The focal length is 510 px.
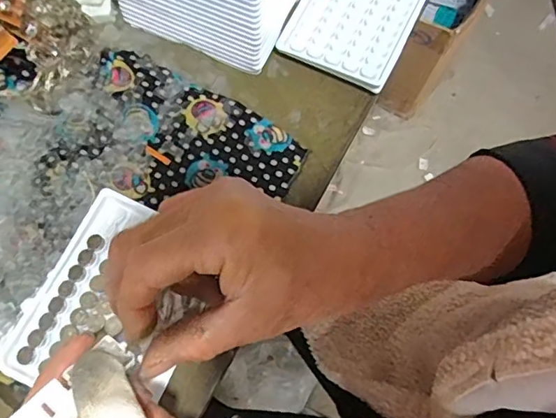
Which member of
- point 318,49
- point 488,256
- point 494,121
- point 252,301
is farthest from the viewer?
point 494,121

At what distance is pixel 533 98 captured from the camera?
1229 millimetres

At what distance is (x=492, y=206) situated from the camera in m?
0.284

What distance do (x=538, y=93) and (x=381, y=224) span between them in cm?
115.9

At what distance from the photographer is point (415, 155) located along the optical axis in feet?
3.825

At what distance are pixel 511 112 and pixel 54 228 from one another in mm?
1132

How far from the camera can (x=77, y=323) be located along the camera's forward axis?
32.2cm

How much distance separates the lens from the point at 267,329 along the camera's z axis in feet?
0.748

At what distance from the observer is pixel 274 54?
17.07 inches

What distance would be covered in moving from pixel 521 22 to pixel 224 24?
1.157 meters

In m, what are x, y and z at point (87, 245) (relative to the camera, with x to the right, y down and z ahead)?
(-0.126, 0.024, 0.338)

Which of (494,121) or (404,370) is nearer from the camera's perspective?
(404,370)

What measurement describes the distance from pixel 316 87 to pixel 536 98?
1.003 meters

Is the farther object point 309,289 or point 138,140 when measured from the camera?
point 138,140

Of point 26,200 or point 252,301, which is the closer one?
point 252,301

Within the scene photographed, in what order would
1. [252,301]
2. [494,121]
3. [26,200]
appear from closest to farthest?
1. [252,301]
2. [26,200]
3. [494,121]

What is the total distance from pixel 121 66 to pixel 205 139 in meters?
0.095

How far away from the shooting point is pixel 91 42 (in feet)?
1.408

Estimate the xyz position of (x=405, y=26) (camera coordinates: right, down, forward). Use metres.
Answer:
(0.108, -0.155, 0.434)

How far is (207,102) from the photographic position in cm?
41.5

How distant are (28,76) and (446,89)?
1.027 meters

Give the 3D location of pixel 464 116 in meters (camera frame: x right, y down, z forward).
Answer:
(0.436, -0.217, 1.197)

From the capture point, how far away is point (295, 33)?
0.428 metres
